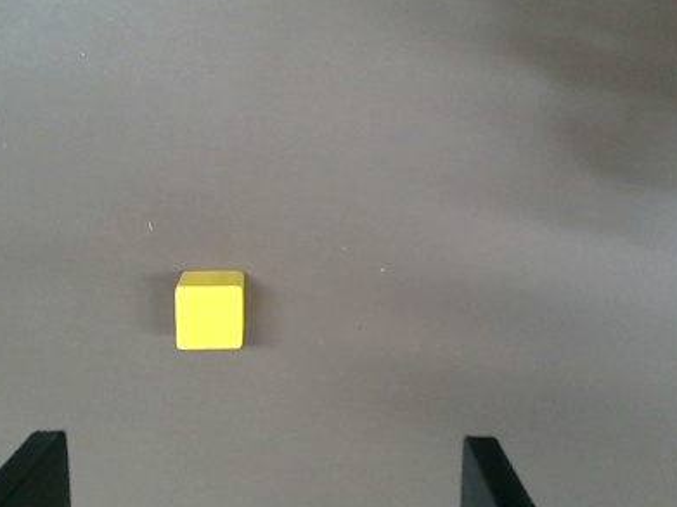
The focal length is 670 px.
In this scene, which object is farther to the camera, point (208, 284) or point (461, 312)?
point (461, 312)

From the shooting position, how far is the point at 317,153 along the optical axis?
20.92 inches

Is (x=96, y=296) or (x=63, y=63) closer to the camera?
(x=63, y=63)

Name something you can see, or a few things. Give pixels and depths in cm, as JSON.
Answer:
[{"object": "yellow block", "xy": [210, 310], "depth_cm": 50.3}]

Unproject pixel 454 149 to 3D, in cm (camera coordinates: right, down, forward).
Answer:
(9.3, -8.4, 53.8)

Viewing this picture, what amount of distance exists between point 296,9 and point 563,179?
0.834 feet

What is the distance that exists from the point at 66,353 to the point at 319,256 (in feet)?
0.740

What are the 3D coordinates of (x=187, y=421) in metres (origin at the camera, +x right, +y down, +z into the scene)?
(-0.129, 0.142, 0.576)

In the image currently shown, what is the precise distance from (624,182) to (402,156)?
18.5cm

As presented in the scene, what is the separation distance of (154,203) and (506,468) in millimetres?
444

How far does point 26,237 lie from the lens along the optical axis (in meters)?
0.531

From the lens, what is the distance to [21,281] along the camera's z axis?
53.9 centimetres

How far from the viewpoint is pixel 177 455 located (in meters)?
0.583

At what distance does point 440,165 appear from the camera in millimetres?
540

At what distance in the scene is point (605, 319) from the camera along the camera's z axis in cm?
58.0

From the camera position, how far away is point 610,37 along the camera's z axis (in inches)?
20.71

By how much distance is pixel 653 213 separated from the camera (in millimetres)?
561

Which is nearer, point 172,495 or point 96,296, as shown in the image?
point 96,296
